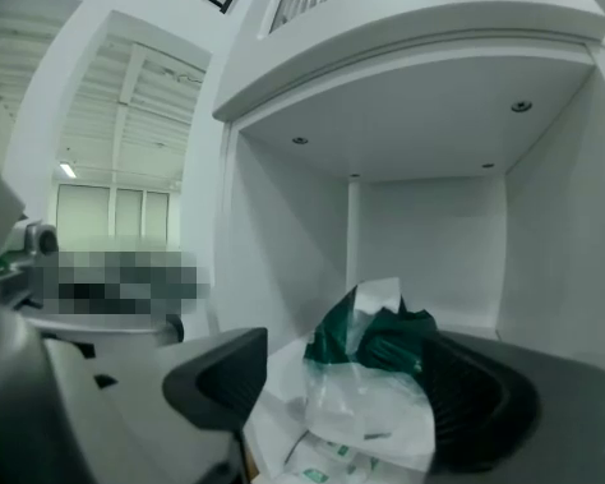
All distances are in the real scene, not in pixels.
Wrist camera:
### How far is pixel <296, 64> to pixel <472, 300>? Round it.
The distance is about 35 centimetres.

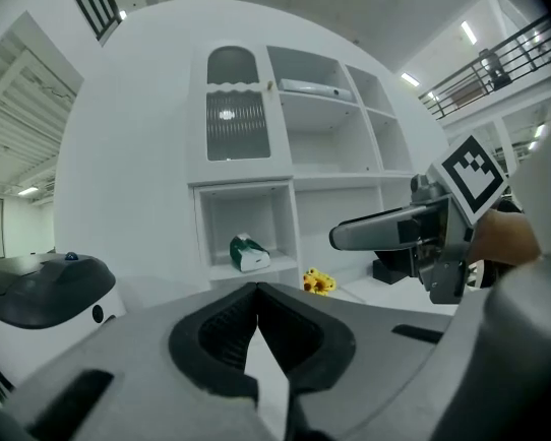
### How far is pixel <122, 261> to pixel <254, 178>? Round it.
The distance is about 73 centimetres.

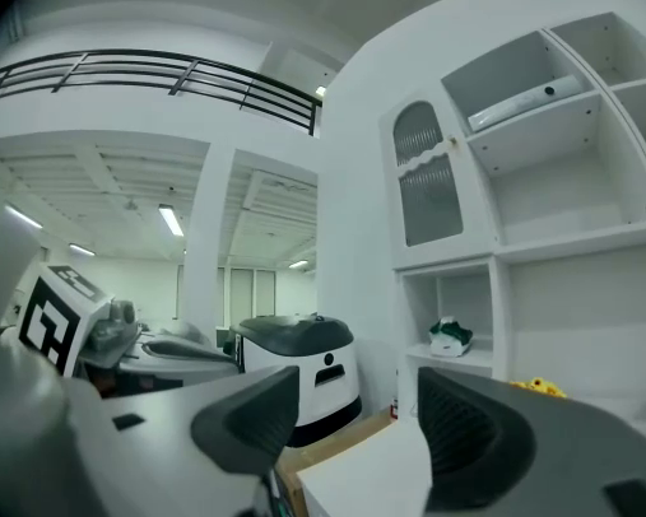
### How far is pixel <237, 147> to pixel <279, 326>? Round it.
The distance is about 147 centimetres.

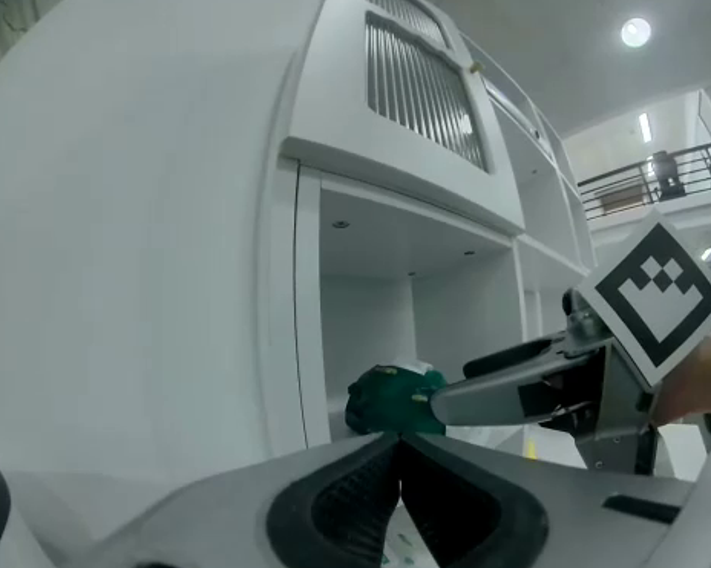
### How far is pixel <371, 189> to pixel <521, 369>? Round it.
The distance is about 17 centimetres.

